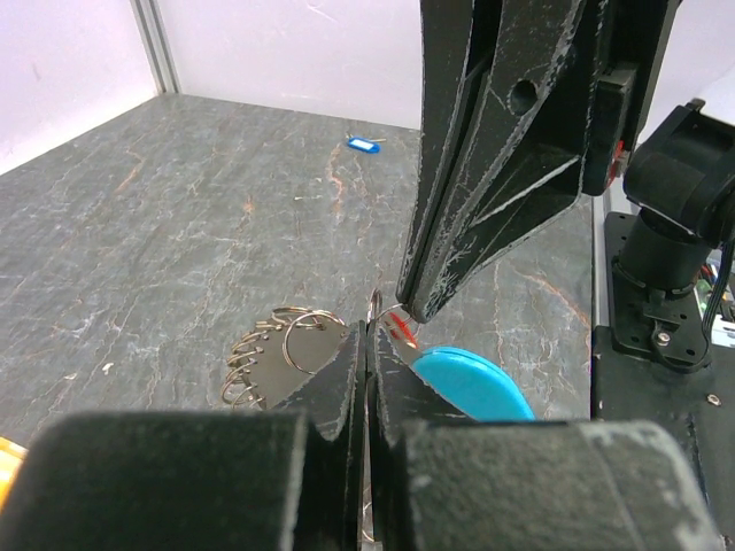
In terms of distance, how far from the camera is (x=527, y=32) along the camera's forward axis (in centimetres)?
11.3

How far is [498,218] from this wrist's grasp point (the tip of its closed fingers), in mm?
64

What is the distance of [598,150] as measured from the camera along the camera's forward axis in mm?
155

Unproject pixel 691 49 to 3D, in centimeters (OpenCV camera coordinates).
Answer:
(39.5, -28.2, 55.4)

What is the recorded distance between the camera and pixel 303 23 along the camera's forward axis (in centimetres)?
67.1

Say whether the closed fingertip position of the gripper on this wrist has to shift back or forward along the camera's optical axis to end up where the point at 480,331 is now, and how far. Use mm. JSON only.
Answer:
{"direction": "forward", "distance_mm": 224}

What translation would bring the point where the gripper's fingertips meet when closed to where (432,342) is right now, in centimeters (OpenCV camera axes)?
(4.9, 3.5, 21.5)

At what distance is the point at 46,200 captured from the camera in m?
0.517

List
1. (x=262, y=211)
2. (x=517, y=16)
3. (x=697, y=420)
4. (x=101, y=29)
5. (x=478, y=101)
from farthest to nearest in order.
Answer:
(x=101, y=29), (x=262, y=211), (x=697, y=420), (x=478, y=101), (x=517, y=16)

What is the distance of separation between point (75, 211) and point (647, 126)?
2.435 ft

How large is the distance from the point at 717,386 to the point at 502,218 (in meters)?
0.280

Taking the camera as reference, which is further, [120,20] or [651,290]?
[120,20]

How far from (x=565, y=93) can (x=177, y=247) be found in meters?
0.407

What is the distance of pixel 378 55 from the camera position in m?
0.664

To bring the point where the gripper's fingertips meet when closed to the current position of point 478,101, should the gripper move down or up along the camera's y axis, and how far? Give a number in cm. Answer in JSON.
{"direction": "up", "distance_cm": 7.1}

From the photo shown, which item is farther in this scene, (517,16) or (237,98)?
(237,98)

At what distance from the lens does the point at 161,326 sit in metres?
0.373

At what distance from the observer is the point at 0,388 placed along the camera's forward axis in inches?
12.92

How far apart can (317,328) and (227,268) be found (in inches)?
10.88

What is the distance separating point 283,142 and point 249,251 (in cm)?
24.3

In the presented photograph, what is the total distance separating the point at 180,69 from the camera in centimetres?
79.0

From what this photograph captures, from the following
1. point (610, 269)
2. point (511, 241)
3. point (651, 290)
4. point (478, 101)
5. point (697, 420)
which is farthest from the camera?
point (610, 269)

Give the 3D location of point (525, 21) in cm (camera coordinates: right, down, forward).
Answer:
(3.8, -6.4, 11.2)

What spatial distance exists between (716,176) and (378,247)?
277 mm

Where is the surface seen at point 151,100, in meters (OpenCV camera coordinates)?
(-0.372, -0.294, 0.744)

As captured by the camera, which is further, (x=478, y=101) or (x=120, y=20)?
(x=120, y=20)

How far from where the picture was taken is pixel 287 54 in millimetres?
710
